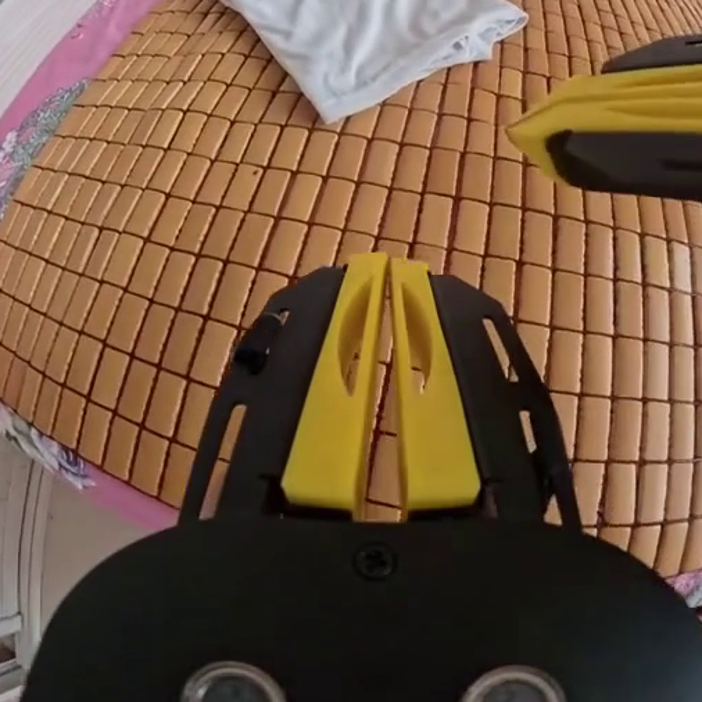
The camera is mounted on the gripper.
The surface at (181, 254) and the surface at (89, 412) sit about 6.6 in from each other.
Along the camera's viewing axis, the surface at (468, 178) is 12.6 in out.
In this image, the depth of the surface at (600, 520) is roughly 10.3 in.
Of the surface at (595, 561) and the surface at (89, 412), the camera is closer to the surface at (595, 561).
